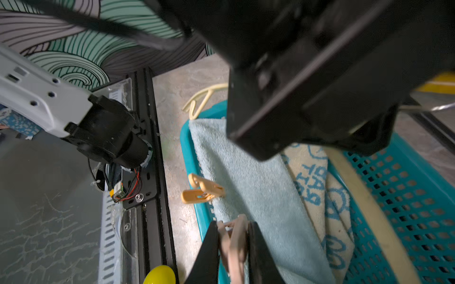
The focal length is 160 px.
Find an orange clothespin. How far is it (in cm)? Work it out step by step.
Pixel: (206, 190)
Edge pixels: (199, 202), (208, 180)
Size in the image = √((208 − 199)² + (202 − 180)²) = 24 px
Actual size ≈ 2.4 cm
Depth = focal length × actual size / size in the image = 160 × 2.4 / 24 = 16.0 cm
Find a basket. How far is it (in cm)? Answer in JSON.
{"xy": [413, 194], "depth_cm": 19.1}
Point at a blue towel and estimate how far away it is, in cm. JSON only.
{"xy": [261, 192], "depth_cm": 22.5}
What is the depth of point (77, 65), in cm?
44.9
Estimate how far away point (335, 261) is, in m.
0.217
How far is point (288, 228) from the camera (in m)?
0.207
